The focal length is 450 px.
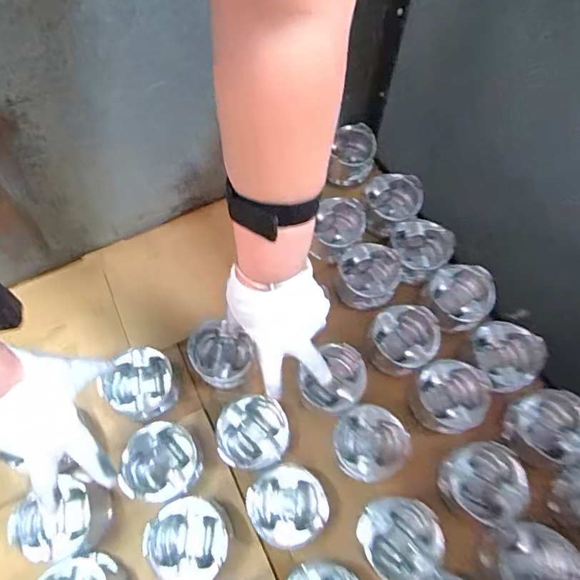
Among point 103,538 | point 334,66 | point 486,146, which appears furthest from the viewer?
point 486,146

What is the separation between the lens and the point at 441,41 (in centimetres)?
55.7

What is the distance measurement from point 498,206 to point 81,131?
538 millimetres

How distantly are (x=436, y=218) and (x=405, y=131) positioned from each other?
13.8 centimetres

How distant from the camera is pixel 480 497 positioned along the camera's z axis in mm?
538

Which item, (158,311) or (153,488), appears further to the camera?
(158,311)

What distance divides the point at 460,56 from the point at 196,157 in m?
0.368

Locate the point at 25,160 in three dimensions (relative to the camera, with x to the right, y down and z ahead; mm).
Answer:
(-309, -152, 523)

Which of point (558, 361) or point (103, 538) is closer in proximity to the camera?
point (103, 538)

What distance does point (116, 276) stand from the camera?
68.8cm

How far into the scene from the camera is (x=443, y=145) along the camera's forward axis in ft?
2.055

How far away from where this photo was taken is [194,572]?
0.481 meters

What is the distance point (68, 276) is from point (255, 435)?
36.8cm

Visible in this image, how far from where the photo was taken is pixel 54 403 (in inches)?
15.98

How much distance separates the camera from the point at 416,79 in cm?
61.0

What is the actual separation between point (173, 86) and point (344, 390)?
16.88 inches

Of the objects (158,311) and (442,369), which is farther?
(158,311)

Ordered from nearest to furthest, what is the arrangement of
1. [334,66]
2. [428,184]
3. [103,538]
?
[334,66] → [103,538] → [428,184]

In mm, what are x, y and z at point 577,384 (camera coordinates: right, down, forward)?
(370, 122, 575)

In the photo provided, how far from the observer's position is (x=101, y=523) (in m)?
0.526

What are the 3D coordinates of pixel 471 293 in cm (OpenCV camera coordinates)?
(25.7, 0.6, 63.2)

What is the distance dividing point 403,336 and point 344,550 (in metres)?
0.277

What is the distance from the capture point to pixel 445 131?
0.615 meters
